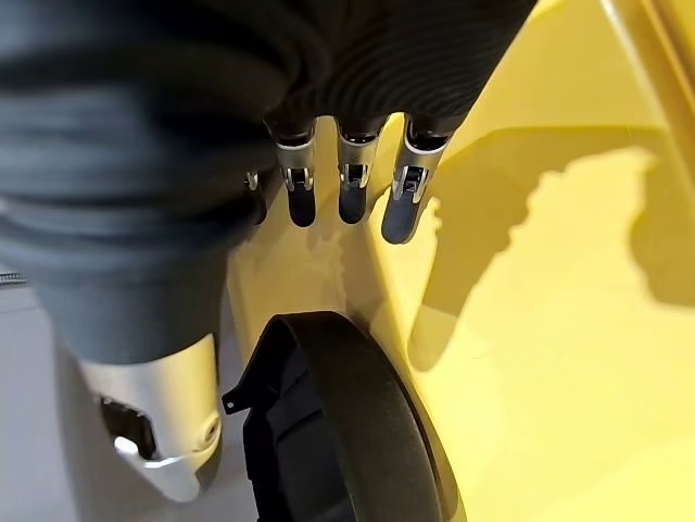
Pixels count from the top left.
Depth check: which is nearer the camera, the point at (x=636, y=286) or the point at (x=523, y=174)?
The point at (x=636, y=286).
Does the point at (x=209, y=318) sit beyond the 2.8 centimetres mark from the camera? Answer yes or no.
Yes.
Find the real distance, not the image one, between the point at (x=36, y=39) and the point at (x=523, y=174). In cm, please. Round it.
~15 centimetres.
How far apart, point to point, are the point at (x=636, y=286) and the point at (x=209, y=318) in cm? Round it.
~13 centimetres.
So how far away from us is the point at (x=198, y=408) in this picture in cm? Round it.
~8 centimetres.
